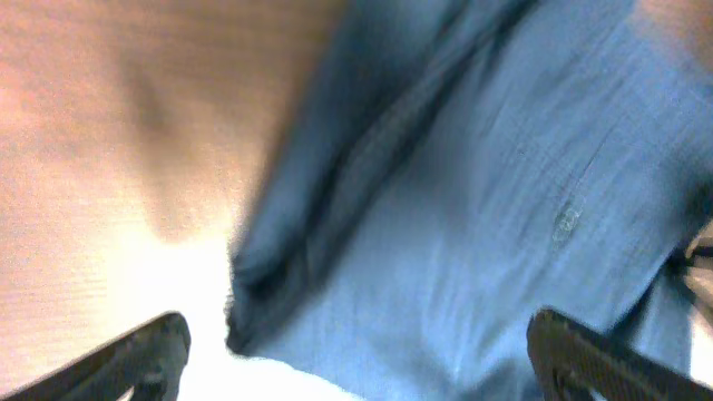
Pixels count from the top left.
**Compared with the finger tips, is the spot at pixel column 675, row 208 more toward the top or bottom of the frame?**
Top

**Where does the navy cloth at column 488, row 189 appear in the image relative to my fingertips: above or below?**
Above

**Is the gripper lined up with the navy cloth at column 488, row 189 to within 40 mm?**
No

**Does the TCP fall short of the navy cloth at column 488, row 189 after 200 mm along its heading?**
No

